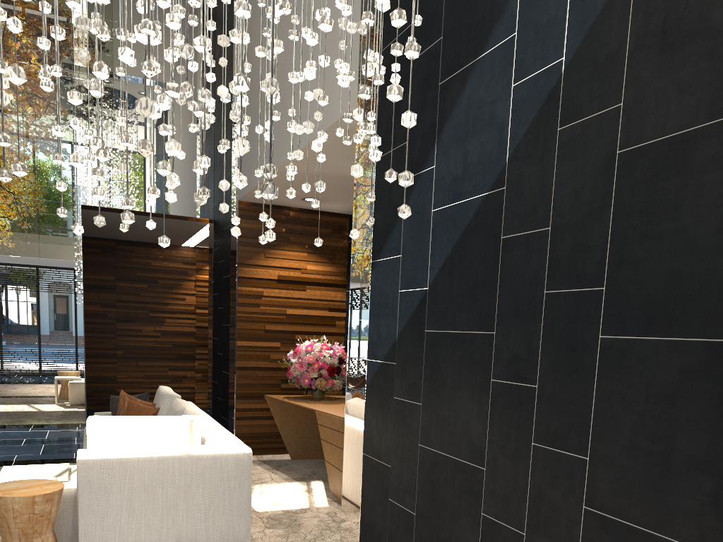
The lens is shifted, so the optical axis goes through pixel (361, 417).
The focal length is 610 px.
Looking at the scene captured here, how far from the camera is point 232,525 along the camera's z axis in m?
3.93

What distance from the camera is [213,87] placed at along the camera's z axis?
7515 millimetres

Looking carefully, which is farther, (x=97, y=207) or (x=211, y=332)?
(x=211, y=332)

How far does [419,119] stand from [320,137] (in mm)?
743

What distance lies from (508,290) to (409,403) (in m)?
0.91

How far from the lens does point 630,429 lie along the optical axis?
1.83 m

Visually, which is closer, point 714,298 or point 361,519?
point 714,298

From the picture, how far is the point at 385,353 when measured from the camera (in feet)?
10.9

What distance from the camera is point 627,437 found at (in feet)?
6.04

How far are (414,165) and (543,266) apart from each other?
1.16 metres

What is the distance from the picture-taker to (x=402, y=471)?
3169mm

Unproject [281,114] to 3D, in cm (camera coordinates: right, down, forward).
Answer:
(-66, -249, 501)

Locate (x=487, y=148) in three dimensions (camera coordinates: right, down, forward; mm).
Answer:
(508, -1083, 2454)

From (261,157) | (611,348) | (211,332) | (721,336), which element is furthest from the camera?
(211,332)

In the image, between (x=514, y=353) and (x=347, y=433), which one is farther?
(x=347, y=433)

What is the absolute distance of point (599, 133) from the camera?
6.31ft

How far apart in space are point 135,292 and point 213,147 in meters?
3.48

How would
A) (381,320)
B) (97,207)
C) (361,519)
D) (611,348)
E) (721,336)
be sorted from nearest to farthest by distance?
1. (721,336)
2. (611,348)
3. (381,320)
4. (361,519)
5. (97,207)

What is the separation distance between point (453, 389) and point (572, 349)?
743mm

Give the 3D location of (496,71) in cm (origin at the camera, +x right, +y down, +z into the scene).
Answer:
(53, -136, 239)

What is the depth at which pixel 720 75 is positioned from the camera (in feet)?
5.09

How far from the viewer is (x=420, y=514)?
9.87 ft

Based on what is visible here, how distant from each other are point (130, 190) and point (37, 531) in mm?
5288
